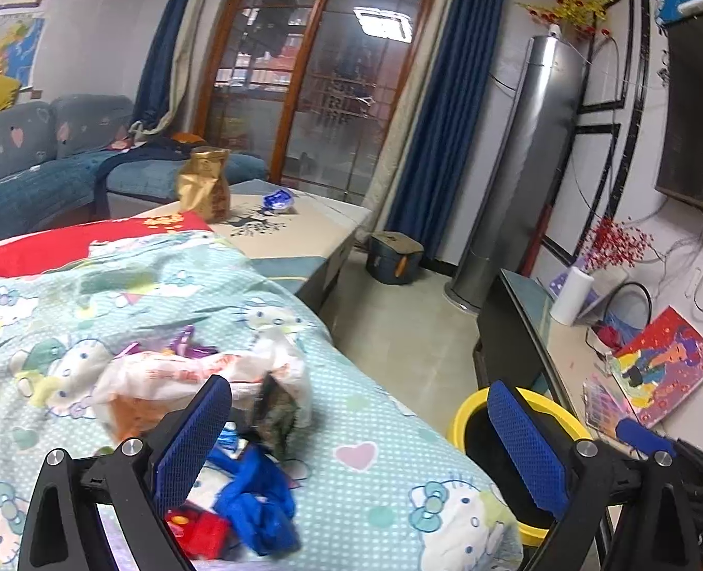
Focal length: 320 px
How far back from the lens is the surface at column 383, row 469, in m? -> 0.219
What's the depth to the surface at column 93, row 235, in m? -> 0.430
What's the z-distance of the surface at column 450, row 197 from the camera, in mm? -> 1922
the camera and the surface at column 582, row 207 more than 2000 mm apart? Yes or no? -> no
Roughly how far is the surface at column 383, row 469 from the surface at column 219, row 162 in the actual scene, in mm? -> 989
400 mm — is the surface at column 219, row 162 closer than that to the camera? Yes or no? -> no
